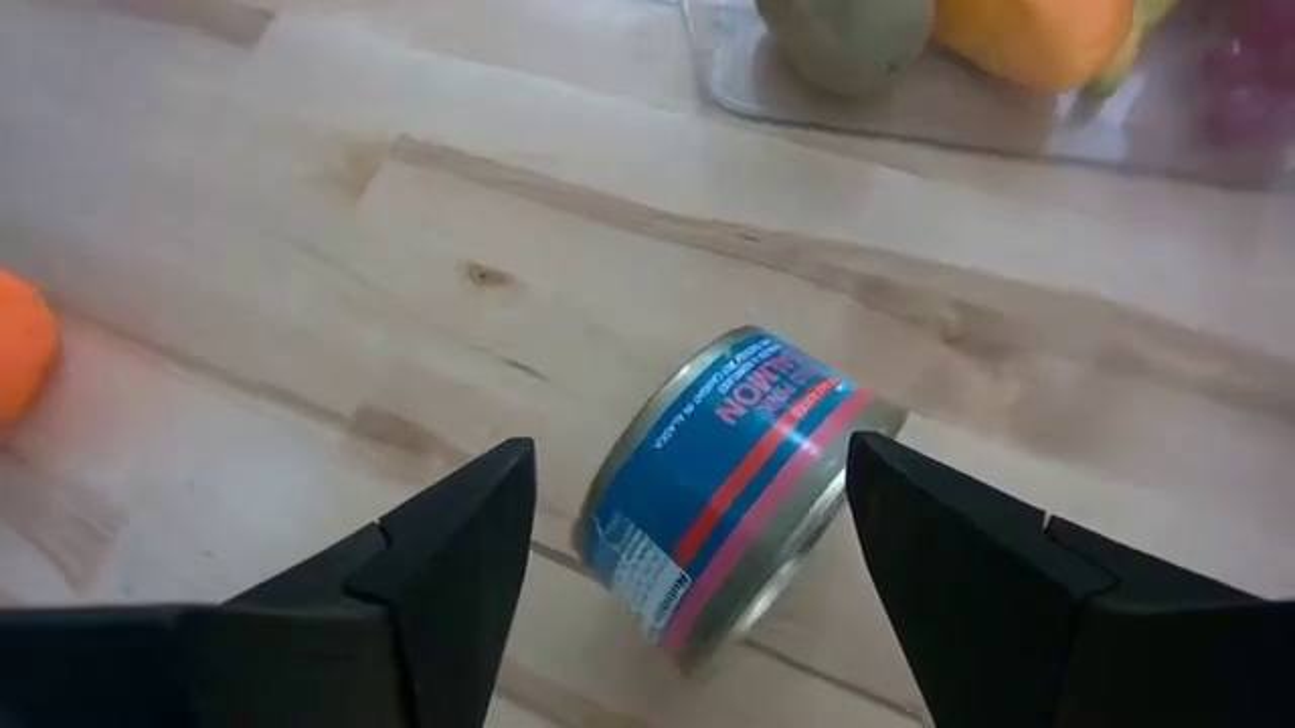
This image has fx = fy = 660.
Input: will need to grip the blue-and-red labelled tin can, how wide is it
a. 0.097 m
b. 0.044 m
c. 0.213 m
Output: b
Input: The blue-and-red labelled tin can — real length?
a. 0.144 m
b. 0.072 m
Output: b
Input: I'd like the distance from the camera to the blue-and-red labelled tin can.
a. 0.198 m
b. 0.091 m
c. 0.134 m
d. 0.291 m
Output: c
